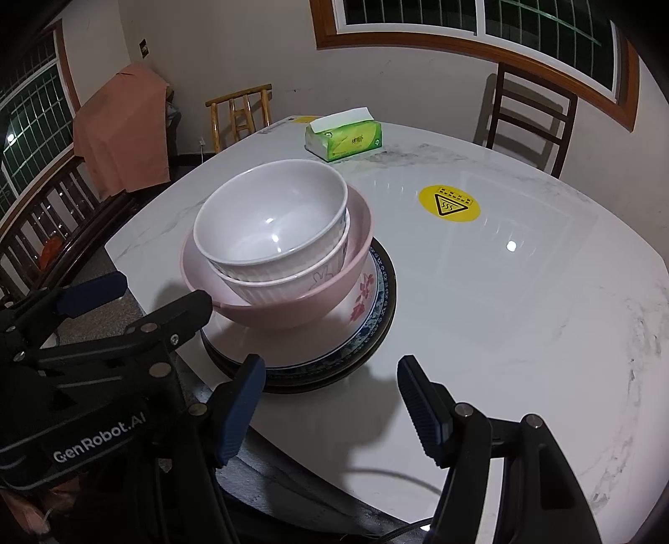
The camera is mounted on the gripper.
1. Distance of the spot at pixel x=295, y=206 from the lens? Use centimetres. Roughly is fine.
22 centimetres
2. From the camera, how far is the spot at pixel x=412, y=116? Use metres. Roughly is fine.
0.95 metres
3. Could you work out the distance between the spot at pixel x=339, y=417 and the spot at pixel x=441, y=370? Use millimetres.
96 millimetres
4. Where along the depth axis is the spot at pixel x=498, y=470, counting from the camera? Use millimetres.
138 millimetres
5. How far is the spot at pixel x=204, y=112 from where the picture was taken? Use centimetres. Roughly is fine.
150 centimetres
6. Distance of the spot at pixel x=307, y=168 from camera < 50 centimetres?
Yep
